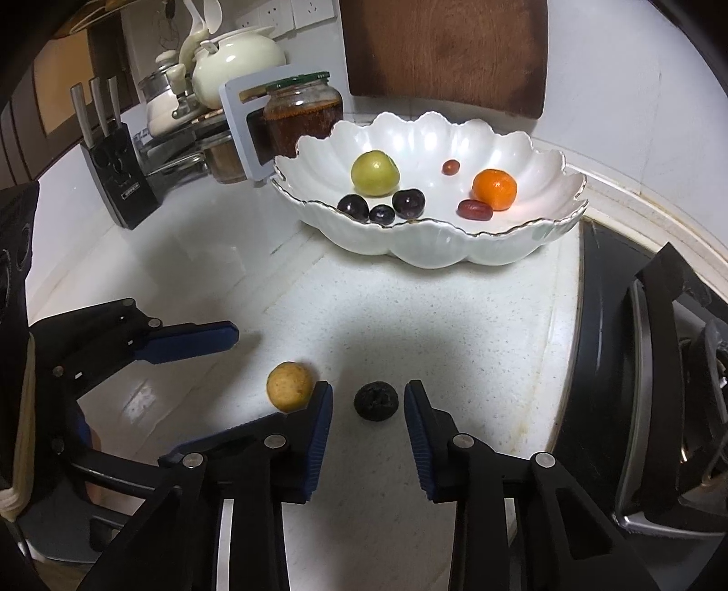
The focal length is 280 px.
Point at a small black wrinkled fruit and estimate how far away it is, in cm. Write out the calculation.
Position in the image: (376, 400)
Endpoints: (370, 382), (382, 421)
Apparent size = √((382 − 370)² + (421 − 382)²) = 41 px
Real size ≈ 2.1 cm
Depth = focal length × real size ÷ apparent size = 280 × 2.1 ÷ 41 = 14.3 cm
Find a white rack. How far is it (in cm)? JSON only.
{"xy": [245, 132], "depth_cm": 28.3}
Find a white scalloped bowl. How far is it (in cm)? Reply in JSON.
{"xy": [455, 247], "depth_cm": 14.3}
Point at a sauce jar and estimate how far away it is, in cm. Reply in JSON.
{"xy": [302, 113], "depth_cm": 25.7}
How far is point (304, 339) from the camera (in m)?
0.179
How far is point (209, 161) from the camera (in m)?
0.361
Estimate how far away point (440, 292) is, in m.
0.192
